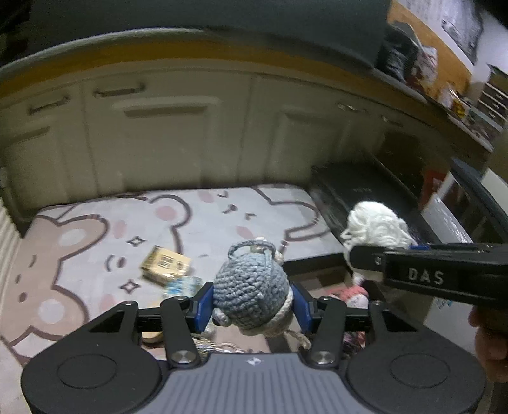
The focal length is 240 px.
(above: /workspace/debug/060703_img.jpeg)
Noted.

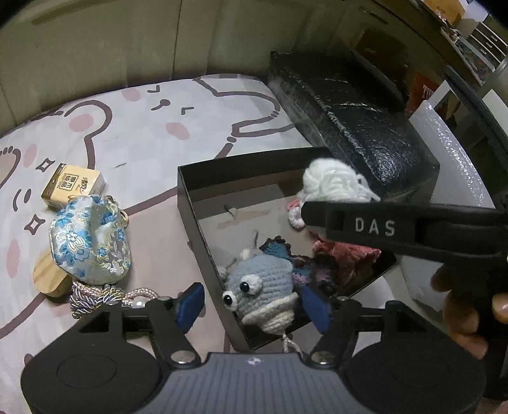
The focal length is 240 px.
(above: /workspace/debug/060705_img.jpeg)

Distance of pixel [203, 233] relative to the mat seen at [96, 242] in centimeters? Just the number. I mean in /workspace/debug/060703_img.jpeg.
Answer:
22.6
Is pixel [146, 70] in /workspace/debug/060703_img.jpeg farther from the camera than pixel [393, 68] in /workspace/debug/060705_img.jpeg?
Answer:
No.
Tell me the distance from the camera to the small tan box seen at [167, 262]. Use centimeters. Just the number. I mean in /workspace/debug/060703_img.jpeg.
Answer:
37.2
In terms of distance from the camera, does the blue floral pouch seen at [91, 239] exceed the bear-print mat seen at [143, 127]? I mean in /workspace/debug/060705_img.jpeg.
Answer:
No.
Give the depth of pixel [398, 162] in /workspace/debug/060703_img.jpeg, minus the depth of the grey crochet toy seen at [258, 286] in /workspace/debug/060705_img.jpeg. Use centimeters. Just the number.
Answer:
56.9
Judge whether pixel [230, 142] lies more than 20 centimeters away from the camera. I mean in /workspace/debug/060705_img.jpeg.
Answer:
Yes.
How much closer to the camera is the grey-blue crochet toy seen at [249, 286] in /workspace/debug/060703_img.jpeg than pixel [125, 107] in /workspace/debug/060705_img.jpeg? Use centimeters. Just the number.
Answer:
19.5
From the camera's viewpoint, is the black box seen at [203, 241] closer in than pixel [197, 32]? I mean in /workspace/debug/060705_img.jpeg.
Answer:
Yes.
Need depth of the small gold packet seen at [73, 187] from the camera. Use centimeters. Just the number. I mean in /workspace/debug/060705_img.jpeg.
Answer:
21.9
